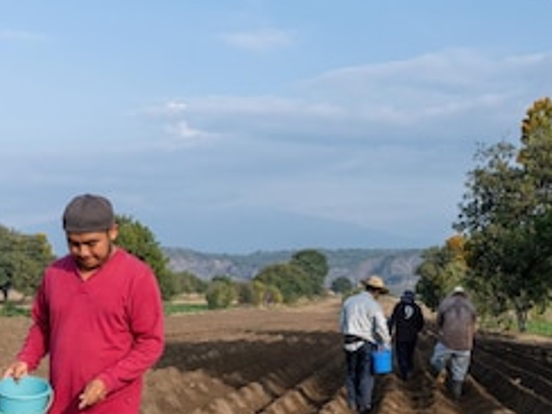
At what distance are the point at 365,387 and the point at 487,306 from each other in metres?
55.2

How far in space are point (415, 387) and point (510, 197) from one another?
31322mm

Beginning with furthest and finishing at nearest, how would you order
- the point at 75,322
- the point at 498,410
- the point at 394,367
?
the point at 394,367, the point at 498,410, the point at 75,322

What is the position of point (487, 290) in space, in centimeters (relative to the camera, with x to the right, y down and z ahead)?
(1335, 530, 5483)

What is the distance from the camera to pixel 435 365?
1618 centimetres

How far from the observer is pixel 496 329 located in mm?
65426

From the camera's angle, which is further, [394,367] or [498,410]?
[394,367]

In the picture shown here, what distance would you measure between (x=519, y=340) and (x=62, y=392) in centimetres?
4306

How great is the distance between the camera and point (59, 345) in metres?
4.78

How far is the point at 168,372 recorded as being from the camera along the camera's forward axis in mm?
17001

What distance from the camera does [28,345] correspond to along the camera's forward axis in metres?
5.04

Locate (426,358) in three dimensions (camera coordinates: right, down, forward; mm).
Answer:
(4703, 4735, 27337)

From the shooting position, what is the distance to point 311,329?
48.4 meters

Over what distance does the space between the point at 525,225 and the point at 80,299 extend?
4080 centimetres

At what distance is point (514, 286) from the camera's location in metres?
42.2

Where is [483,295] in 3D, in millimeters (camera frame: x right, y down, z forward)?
(14893, 6371, 62531)

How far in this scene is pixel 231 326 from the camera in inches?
1874

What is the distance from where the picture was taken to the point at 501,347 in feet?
116

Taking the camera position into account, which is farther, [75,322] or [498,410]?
[498,410]

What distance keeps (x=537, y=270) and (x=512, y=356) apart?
36.9 feet

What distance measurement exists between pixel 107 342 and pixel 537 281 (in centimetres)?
3650

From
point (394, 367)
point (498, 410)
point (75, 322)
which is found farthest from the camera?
point (394, 367)
